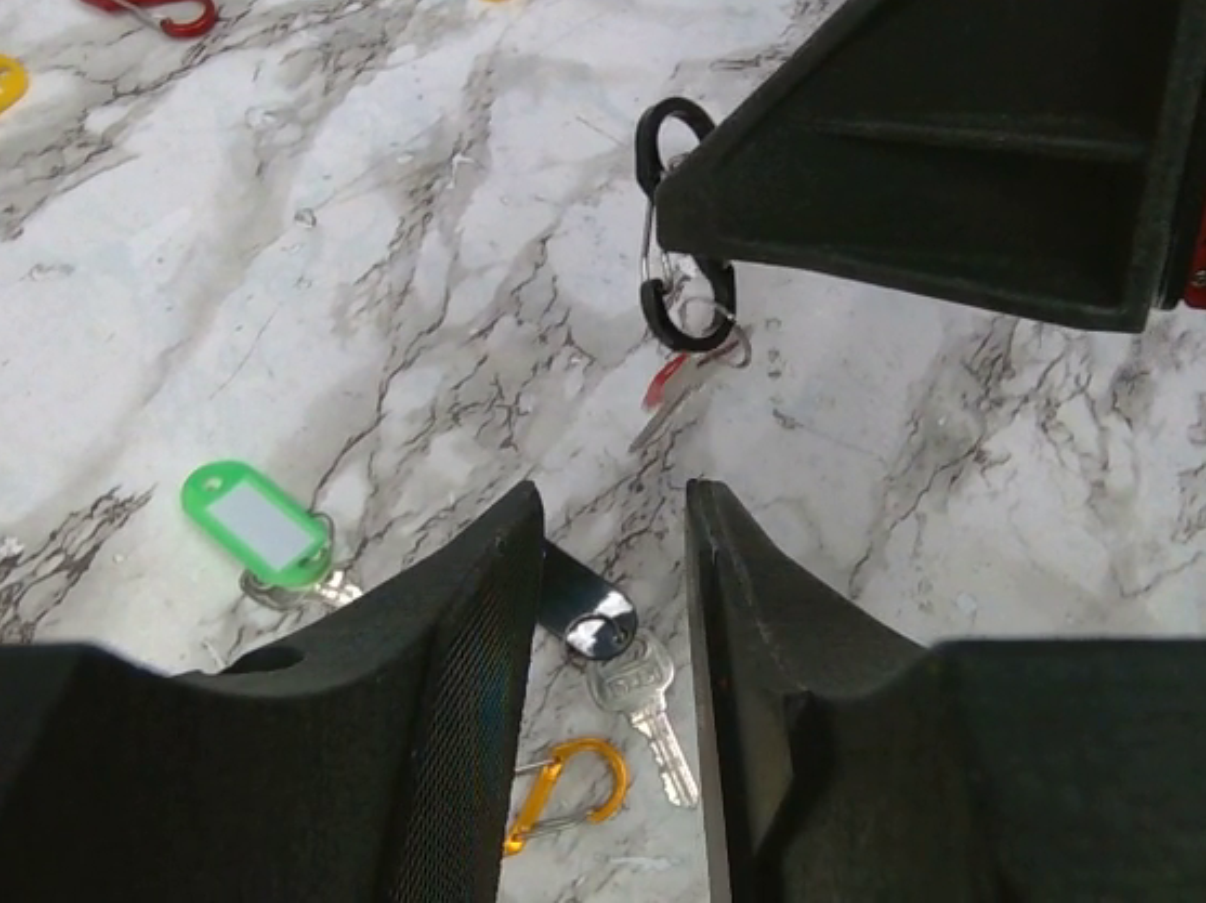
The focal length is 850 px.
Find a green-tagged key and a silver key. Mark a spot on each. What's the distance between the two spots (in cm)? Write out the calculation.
Green-tagged key: pixel (273, 535), depth: about 24.4 cm
Silver key: pixel (631, 685), depth: about 25.2 cm
Gap across the image: about 11.3 cm
Depth gap = 25.2 - 24.4 = 0.8 cm
Distance = sqrt(gap across the image^2 + depth gap^2) = sqrt(11.3^2 + 0.8^2) = 11.3 cm
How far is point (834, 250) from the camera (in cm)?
13.8
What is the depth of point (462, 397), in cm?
27.6
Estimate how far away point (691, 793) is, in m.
0.243
